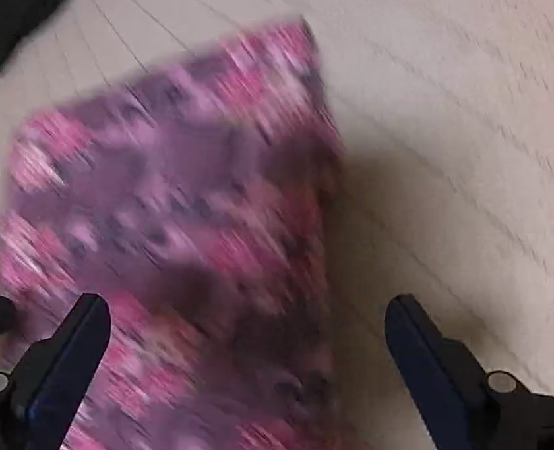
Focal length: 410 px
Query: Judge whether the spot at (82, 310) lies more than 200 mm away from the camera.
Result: No
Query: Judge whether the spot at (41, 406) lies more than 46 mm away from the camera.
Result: Yes
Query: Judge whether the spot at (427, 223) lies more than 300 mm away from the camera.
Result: No
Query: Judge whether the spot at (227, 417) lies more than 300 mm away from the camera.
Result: No
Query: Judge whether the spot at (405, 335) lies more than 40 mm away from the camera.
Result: Yes
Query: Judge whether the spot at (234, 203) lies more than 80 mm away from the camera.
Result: Yes
